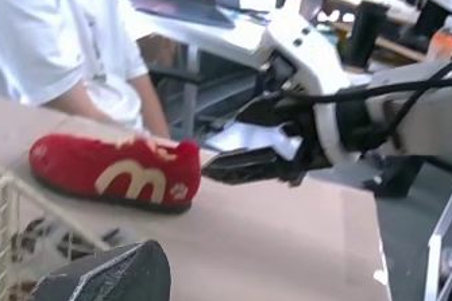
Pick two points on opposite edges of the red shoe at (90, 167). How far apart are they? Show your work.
Real size ≈ 16.1 cm
Endpoints: (30, 160), (200, 180)
Size in pixels = √((200 - 30)² + (180 - 160)²) = 171 px
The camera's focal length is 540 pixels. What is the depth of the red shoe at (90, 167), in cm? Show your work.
Distance from the camera = focal length · real size / size in pixels = 540 · 16.1 / 171 = 50.8 cm
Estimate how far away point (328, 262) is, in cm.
52.4
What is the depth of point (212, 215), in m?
0.54
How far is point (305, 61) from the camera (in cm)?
37.6
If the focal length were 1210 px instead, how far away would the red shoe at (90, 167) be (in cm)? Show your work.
Distance from the camera = focal length · real size / size in pixels = 1210 · 16.1 / 171 = 113.9 cm
